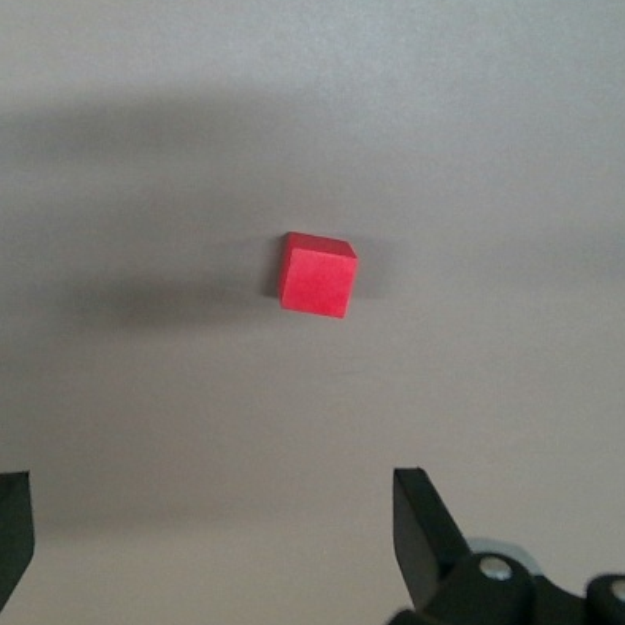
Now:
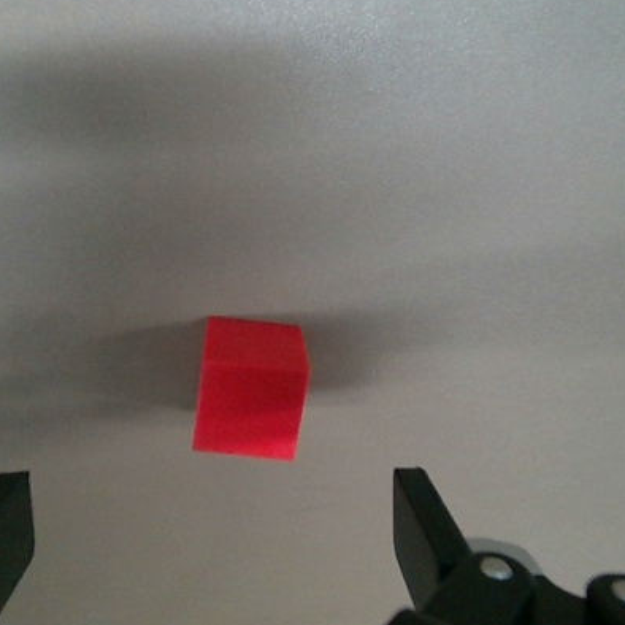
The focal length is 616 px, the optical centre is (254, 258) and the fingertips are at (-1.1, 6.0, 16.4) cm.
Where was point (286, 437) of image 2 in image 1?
[340, 302]
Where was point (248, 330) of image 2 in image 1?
[315, 240]
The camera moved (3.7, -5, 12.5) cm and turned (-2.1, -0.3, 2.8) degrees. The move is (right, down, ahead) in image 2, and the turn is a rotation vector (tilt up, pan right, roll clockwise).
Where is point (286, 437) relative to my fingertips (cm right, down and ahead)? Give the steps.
Same point in image 1: (340, 302)
Lens distortion: small
Without the rotation = (340, 302) rotated by (2.1, 0.3, -2.8) degrees = (345, 275)
Shift in y = 275 - 437 = -162 px
Pixels from centre = 275 - 258 = 17 px
Depth = (focal length * move down - pixels from centre * move ahead) / shift = (616 * (-5) - 17 * 12.5) / (-162) = (-3080 - 212.5) / (-162) = -3292.5 / (-162) = 20.3 cm
Right of the camera = (x - centre x) * depth / focal length = (286 - 254) * 20.3 / 616 = 1.1 cm
Down from the camera = (y - centre y) * depth / focal length = (437 - 258) * 20.3 / 616 = 5.9 cm
Offset = (right, down, depth) - fingertips = (1.1, 5.9, 20.3) - (-1.1, 6.0, 16.4) = (2.2, -0.1, 3.9) cm
Would the fingertips close on that exact spot? no
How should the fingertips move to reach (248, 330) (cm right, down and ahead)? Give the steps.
Same point in image 1: (315, 240)
Lens distortion: small
Without the rotation = (315, 240) rotated by (2.1, 0.3, -2.8) degrees = (317, 214)
Shift in y = 214 - 330 = -116 px
Pixels from centre = 214 - 258 = -44 px
Depth = (focal length * move down - pixels from centre * move ahead) / shift = (616 * (-5) - (-44) * 12.5) / (-116) = (-3080 - (-550)) / (-116) = -2530 / (-116) = 21.8 cm
Right of the camera = (x - centre x) * depth / focal length = (248 - 254) * 21.8 / 616 = -0.2 cm
Down from the camera = (y - centre y) * depth / focal length = (330 - 258) * 21.8 / 616 = 2.5 cm
Offset = (right, down, depth) - fingertips = (-0.2, 2.5, 21.8) - (-1.1, 6.0, 16.4) = (0.9, -3.5, 5.4) cm
Would the fingertips close on that exact spot? no
